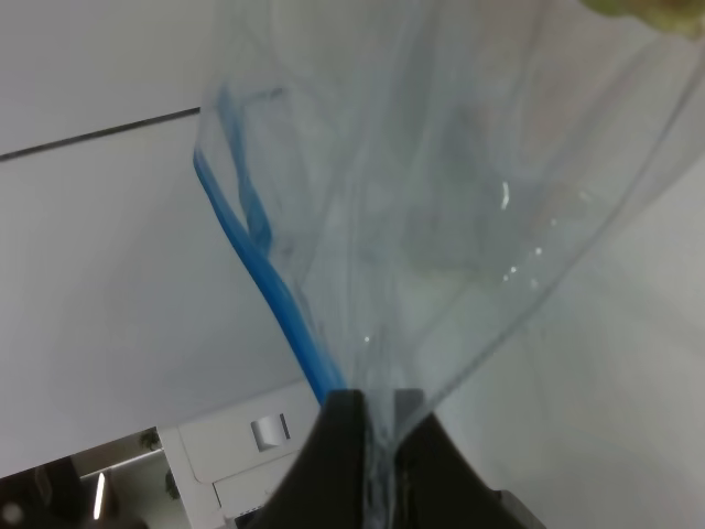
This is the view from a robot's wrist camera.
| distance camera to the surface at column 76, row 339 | 70 centimeters |
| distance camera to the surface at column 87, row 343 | 71 centimeters |
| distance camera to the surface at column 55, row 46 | 53 centimeters |
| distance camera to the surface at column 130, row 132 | 60 centimeters |
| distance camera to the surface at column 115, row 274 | 68 centimeters |
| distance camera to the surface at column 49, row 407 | 74 centimeters |
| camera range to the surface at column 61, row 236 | 64 centimeters |
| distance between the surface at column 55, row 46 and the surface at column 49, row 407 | 40 centimeters |
